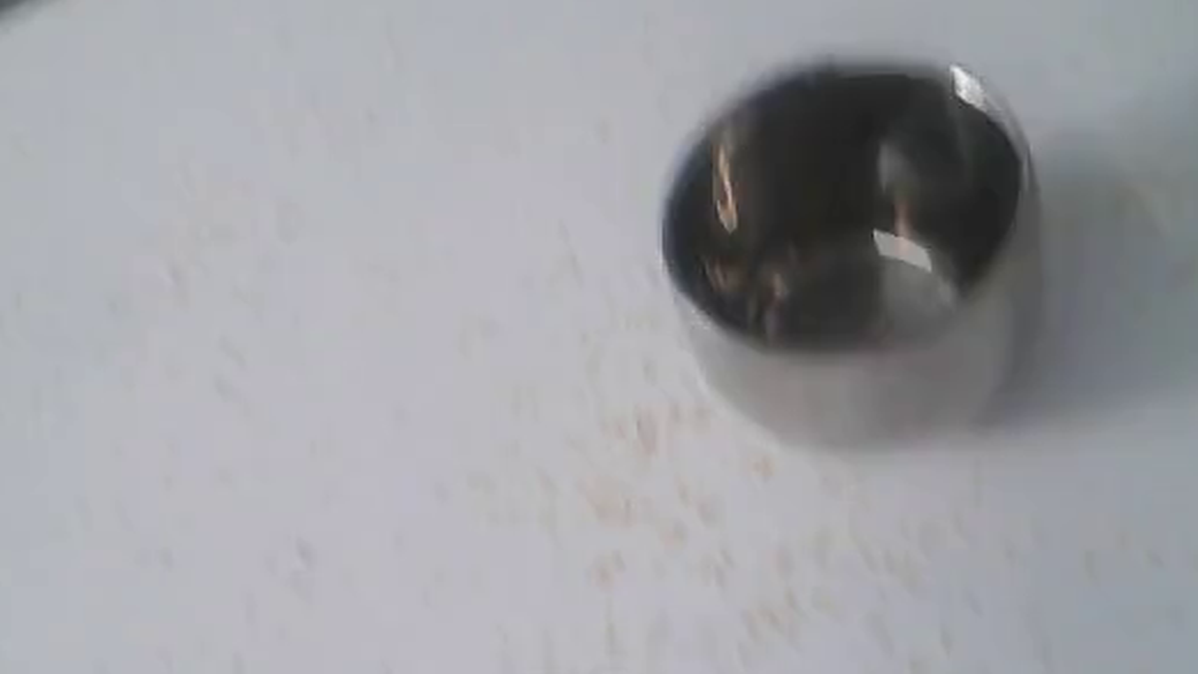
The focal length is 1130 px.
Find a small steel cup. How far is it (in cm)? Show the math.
Location: (851, 212)
Edge pixels: (850, 65), (850, 442)
Size in pixels = 442 - 65 = 377 px
Physical size ≈ 8.3 cm
Depth = focal length × physical size / size in pixels = 1130 × 8.3 / 377 = 24.9 cm
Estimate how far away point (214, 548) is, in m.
0.323
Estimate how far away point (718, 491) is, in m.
0.278
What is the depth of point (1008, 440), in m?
0.259
